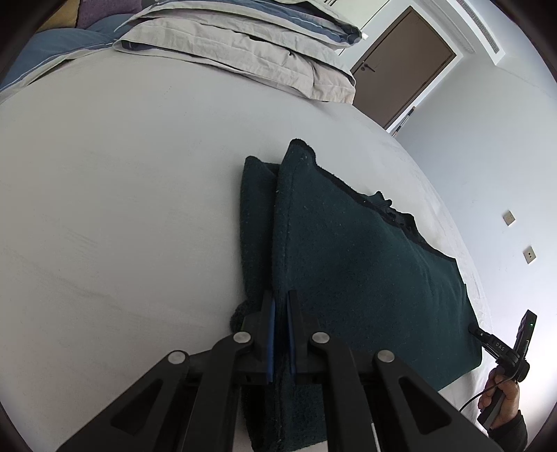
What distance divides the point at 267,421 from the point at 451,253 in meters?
0.627

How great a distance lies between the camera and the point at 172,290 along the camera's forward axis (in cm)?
11.4

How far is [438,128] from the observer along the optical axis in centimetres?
149.9

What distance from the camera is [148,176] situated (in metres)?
0.145

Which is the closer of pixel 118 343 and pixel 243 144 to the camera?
pixel 118 343

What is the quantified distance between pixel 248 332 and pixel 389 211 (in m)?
0.298

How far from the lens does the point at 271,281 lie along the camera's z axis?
133 mm

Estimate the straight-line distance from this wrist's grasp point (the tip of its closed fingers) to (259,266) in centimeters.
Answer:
2.4

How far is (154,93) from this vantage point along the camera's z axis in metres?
0.211

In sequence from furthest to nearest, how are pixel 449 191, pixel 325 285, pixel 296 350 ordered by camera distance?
pixel 449 191
pixel 325 285
pixel 296 350

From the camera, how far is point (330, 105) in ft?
2.060

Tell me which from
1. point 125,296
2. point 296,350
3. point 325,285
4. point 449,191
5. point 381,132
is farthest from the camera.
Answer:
point 449,191

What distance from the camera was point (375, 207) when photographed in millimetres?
267

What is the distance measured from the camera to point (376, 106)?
1.936 meters

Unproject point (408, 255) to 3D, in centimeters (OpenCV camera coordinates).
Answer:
(17.4, 2.0, 25.0)

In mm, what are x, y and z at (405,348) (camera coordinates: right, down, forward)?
(124, 105, 164)

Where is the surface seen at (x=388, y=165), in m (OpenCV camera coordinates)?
(0.323, -0.223, 0.544)

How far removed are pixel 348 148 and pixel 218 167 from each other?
33.7cm

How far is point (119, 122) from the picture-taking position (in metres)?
0.156

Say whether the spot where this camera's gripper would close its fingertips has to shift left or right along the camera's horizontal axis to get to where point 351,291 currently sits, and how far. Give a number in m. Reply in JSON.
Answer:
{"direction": "right", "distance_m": 0.060}

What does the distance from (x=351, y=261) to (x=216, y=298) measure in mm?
119

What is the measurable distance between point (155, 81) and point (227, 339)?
1.247 feet

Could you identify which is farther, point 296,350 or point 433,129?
point 433,129

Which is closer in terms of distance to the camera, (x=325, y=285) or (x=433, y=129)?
(x=325, y=285)

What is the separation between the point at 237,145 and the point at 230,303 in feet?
0.576

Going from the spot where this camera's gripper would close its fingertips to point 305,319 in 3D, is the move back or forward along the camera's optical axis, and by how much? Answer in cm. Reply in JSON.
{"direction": "back", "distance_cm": 3.6}

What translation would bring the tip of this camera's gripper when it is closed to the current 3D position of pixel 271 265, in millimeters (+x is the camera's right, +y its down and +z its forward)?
(-5, -18, 10)
